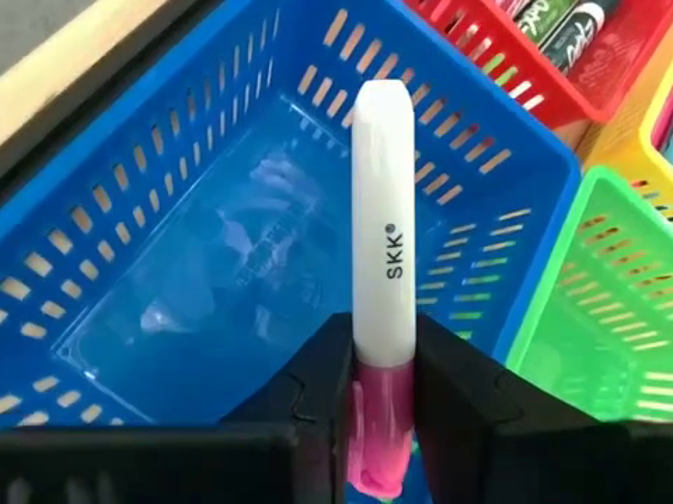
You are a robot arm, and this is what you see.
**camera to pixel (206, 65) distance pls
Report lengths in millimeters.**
120

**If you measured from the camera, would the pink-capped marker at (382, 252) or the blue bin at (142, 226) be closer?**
pink-capped marker

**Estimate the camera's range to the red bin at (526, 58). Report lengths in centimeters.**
15

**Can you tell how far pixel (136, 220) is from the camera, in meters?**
0.14

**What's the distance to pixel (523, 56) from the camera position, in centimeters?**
15

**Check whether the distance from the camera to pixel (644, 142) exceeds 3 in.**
Yes.

